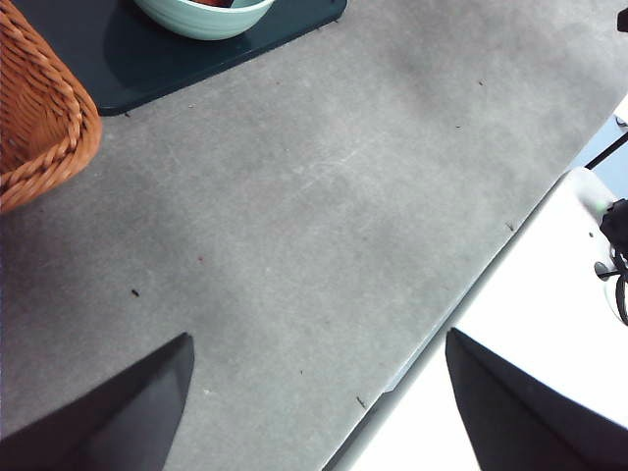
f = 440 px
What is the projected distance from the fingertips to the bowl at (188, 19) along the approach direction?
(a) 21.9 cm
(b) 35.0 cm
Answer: (a) 21.9 cm
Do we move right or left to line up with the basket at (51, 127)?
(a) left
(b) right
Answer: (a) left
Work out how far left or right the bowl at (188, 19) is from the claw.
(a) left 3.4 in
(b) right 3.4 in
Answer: (a) left 3.4 in
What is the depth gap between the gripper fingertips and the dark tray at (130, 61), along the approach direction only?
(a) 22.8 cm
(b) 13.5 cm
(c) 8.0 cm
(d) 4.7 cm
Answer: (a) 22.8 cm
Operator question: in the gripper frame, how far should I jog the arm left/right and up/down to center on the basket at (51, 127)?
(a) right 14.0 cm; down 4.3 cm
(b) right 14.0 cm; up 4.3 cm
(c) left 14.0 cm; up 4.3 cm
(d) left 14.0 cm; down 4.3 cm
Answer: (c) left 14.0 cm; up 4.3 cm
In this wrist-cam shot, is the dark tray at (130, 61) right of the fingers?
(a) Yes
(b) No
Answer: (b) No
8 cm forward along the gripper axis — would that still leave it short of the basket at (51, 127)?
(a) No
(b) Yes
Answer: (b) Yes
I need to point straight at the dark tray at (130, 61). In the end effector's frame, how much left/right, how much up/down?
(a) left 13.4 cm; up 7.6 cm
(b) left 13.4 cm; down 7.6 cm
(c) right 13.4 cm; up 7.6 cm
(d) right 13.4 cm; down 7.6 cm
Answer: (a) left 13.4 cm; up 7.6 cm
